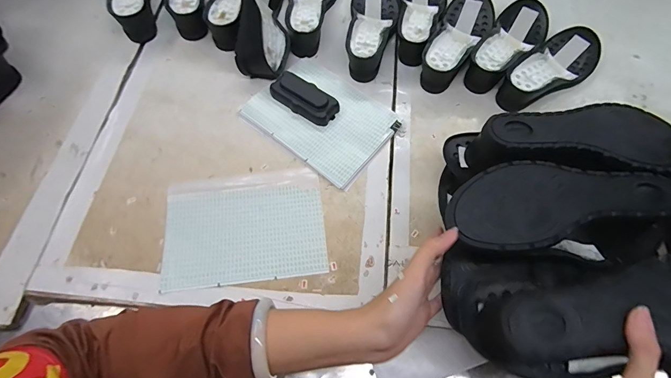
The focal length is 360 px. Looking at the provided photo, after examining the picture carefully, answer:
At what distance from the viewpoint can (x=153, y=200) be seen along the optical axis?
1.627 ft

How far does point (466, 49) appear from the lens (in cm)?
57.5

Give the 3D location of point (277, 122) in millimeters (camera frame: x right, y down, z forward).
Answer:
(-88, -102, 548)

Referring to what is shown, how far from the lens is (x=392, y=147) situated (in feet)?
1.765

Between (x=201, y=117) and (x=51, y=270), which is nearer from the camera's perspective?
(x=51, y=270)

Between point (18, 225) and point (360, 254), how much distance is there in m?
0.441

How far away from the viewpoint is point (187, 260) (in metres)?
0.460

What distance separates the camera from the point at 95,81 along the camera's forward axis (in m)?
0.593

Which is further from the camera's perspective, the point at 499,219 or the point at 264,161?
the point at 264,161

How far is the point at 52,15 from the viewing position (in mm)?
661

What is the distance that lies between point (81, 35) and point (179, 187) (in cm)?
37.6

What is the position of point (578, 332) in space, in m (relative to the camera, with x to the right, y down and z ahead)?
(0.196, 0.115, 0.284)

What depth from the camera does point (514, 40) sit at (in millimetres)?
611

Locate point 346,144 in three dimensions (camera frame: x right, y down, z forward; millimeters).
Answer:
(18, -68, 539)

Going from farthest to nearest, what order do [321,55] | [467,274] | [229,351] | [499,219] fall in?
[321,55]
[467,274]
[499,219]
[229,351]

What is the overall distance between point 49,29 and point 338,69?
518 millimetres

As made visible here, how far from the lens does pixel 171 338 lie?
314 millimetres

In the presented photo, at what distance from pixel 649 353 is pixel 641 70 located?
1.861 ft

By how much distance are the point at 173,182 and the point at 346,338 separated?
33.9 cm

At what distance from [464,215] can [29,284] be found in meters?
0.510

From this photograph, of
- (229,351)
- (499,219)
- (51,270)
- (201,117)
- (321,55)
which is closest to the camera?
(229,351)

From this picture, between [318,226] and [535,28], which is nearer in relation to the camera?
[318,226]

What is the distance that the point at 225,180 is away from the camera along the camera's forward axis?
0.511 m
